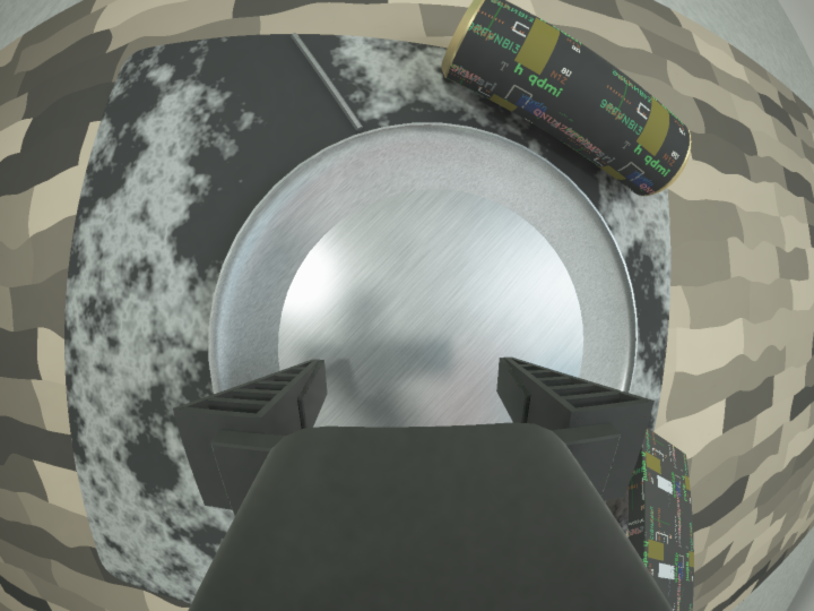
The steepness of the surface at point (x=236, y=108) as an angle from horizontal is 0 degrees.
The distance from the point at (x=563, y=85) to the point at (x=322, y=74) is 12.0 cm.
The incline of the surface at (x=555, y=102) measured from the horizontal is 64 degrees.
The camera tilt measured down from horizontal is 83 degrees.
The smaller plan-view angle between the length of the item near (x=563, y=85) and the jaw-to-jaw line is 25 degrees.
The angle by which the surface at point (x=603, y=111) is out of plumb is 47 degrees.
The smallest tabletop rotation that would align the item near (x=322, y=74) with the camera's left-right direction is 58 degrees.
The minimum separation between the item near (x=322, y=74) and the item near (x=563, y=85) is 4.9 cm.
